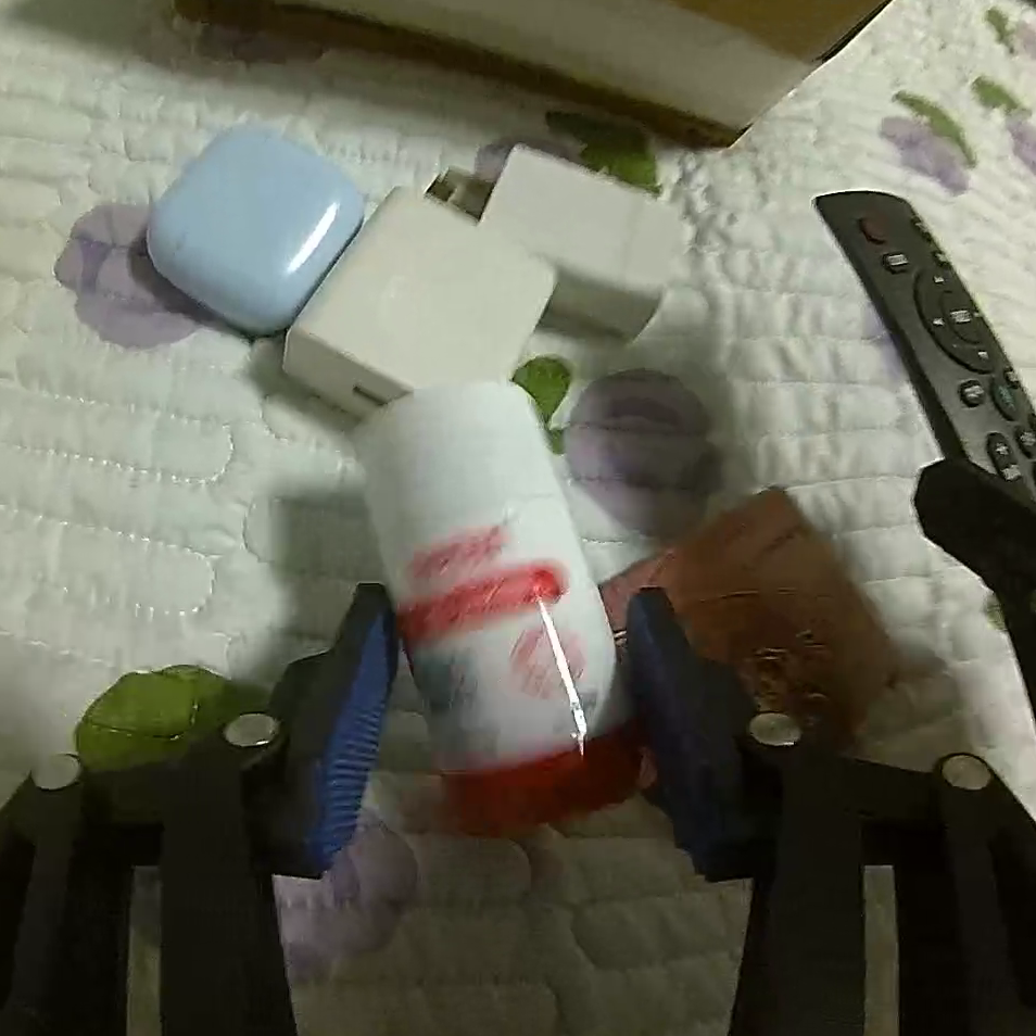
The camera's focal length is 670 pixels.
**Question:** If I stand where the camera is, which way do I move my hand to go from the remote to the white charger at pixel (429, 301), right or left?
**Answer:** Left.

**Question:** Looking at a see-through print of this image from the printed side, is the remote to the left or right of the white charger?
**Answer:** Right.

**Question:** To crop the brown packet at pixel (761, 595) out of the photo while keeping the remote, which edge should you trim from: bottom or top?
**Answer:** Bottom.

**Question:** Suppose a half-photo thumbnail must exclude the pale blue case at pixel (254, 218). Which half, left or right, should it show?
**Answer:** Right.

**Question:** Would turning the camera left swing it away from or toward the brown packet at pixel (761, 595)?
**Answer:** Away from.

